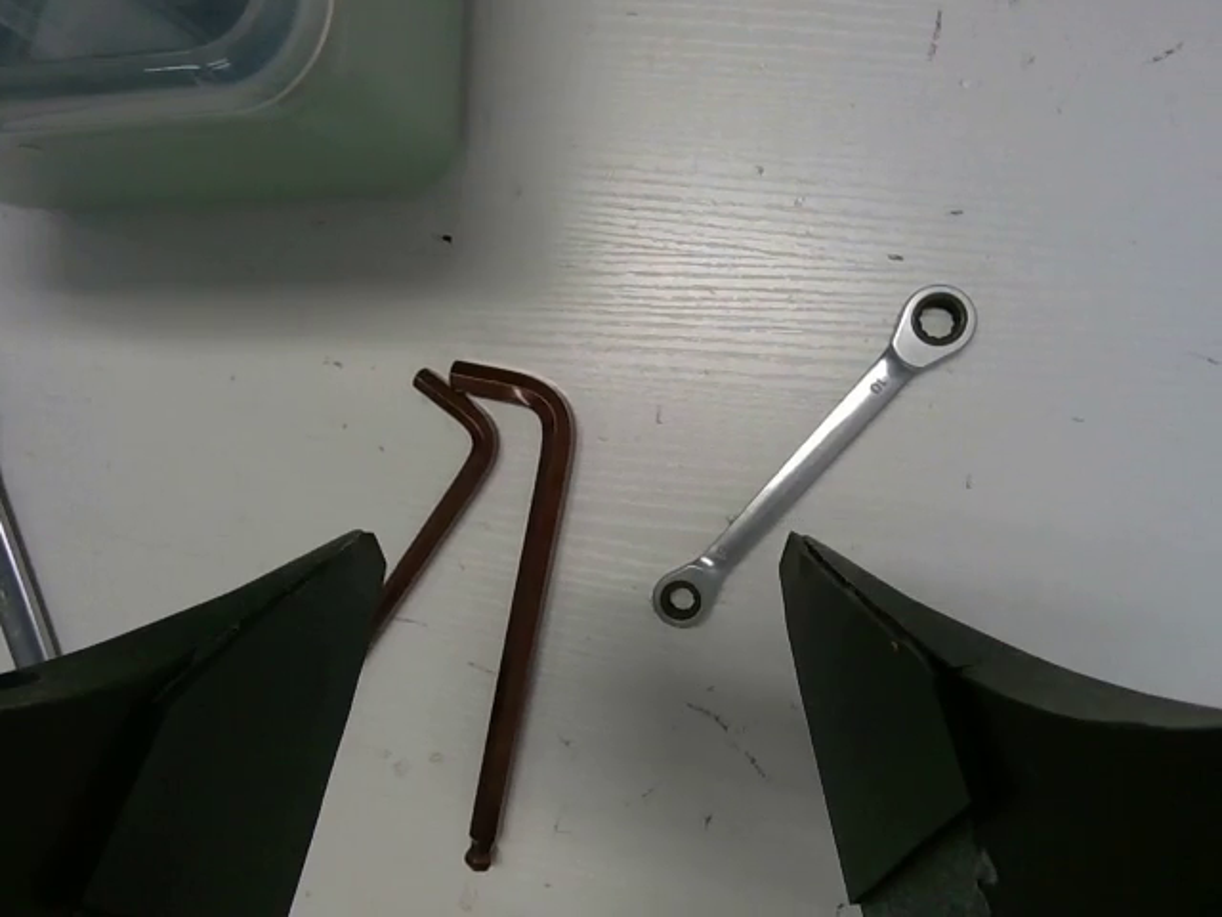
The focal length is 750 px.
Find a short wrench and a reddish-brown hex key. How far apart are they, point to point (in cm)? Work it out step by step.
Short wrench: at (684, 593), depth ≈ 25.3 cm
Reddish-brown hex key: at (493, 383), depth ≈ 25.9 cm
Difference in the image plane ≈ 9.7 cm
Depth difference = 25.9 − 25.3 = 0.6 cm
Total distance = √(difference in the image plane² + depth difference²) = √(9.7² + 0.6²) = 9.7 cm
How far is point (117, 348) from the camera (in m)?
0.295
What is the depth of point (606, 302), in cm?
25.4
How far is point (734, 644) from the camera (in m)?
0.250
